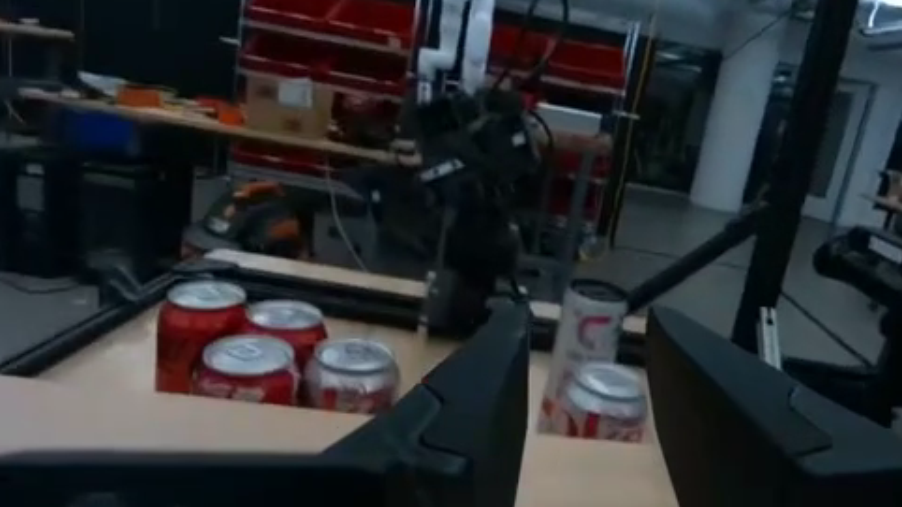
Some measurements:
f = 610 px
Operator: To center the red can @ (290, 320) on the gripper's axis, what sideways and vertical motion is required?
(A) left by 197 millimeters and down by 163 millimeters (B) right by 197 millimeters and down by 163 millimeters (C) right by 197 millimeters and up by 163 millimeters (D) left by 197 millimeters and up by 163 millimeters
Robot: A
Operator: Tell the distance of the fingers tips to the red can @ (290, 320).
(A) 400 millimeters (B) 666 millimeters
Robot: A
